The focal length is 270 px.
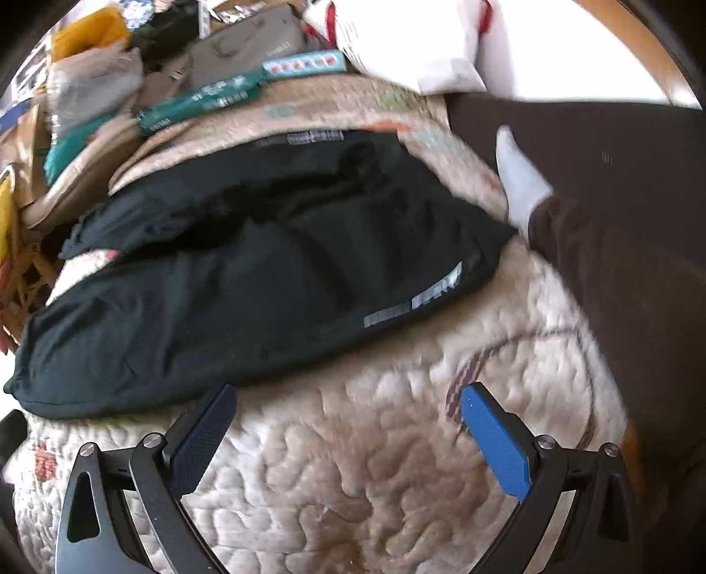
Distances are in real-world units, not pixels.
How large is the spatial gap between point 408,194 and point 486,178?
0.170 m

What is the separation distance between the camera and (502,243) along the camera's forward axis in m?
0.177

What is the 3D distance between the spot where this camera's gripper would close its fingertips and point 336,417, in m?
0.021

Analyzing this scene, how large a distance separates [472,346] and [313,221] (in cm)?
15.7

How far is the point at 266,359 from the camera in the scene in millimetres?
132

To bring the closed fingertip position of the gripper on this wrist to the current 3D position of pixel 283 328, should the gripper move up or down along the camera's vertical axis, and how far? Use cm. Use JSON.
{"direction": "up", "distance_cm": 2.2}

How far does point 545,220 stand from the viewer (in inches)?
8.07

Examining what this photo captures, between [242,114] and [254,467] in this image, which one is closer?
[254,467]

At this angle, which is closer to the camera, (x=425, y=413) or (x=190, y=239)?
(x=425, y=413)

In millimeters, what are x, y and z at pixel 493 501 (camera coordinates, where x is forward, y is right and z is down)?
(93, 71, 97)

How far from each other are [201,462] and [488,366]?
0.486ft

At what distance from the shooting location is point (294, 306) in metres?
0.166

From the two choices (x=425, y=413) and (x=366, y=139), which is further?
(x=366, y=139)

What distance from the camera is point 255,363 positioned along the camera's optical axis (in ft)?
0.427

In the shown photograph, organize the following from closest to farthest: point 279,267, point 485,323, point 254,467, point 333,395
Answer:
1. point 254,467
2. point 333,395
3. point 485,323
4. point 279,267

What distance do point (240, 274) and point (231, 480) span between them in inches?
5.36

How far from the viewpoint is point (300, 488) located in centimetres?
10.0

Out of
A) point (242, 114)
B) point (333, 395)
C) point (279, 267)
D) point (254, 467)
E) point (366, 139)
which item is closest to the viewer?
point (254, 467)

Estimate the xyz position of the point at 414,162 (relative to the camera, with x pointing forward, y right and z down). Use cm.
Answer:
(26.4, 7.2, -15.5)

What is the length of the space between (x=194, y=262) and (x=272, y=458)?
0.164 metres

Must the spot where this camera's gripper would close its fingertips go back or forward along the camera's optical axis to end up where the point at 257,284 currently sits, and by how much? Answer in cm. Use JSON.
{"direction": "forward", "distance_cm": 4.8}

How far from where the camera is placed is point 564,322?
15.3cm

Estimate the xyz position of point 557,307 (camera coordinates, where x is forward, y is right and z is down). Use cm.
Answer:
(16.3, 15.9, 0.3)

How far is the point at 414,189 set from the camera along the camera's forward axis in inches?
9.06

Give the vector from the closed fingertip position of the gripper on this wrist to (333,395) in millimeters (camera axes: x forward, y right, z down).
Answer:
(5, -9, 11)

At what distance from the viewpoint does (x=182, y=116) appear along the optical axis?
41.6cm

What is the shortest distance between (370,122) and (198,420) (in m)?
0.489
